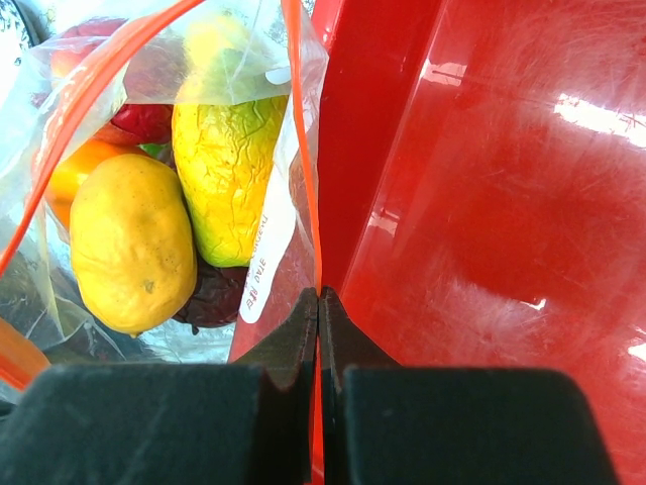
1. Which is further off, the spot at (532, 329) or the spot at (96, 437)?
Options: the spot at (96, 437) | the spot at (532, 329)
the spot at (532, 329)
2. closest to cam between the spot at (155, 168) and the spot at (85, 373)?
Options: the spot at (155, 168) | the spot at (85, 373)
the spot at (85, 373)
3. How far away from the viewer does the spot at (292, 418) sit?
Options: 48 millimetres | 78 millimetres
48 millimetres
